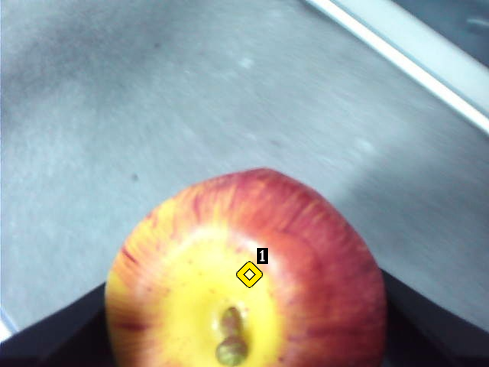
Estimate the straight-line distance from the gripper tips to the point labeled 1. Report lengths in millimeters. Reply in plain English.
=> Distance from the claw tips to the point labeled 1 is estimated at 50 millimetres.
